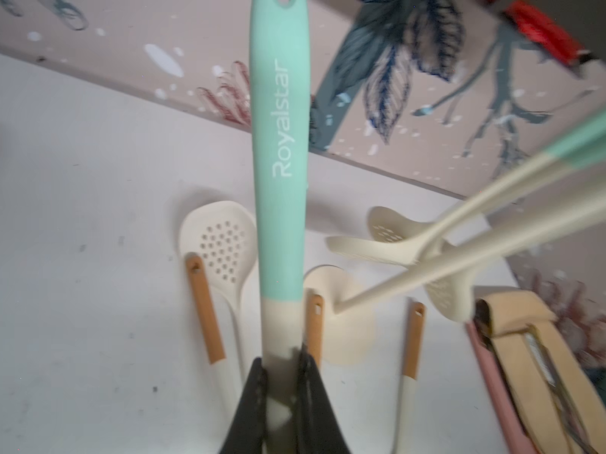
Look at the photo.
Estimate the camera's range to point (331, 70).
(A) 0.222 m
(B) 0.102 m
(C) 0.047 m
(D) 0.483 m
D

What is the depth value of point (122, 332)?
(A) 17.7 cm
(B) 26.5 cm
B

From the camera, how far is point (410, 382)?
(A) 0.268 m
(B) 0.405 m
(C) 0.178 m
B

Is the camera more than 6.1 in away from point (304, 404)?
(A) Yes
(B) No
B

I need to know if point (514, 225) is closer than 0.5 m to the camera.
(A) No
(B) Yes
B

